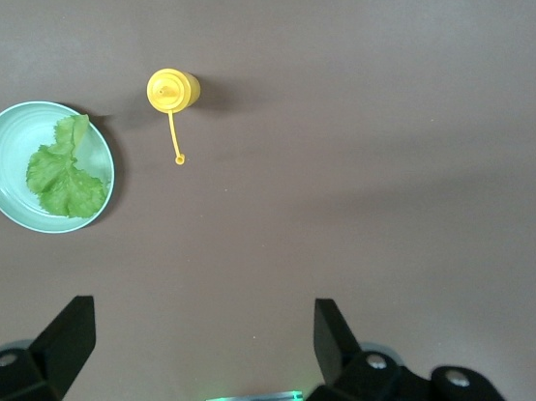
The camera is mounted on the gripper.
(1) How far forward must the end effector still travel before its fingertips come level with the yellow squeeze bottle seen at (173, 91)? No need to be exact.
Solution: The yellow squeeze bottle seen at (173, 91) is 25 centimeters ahead.
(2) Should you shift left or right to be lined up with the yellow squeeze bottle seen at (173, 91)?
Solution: It's left for the yellow squeeze bottle seen at (173, 91).
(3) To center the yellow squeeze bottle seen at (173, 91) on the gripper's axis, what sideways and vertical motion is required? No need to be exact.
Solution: The in-plane displacement from the gripper axis to the yellow squeeze bottle seen at (173, 91) amounts to 5 centimeters to the left and 12 centimeters up.
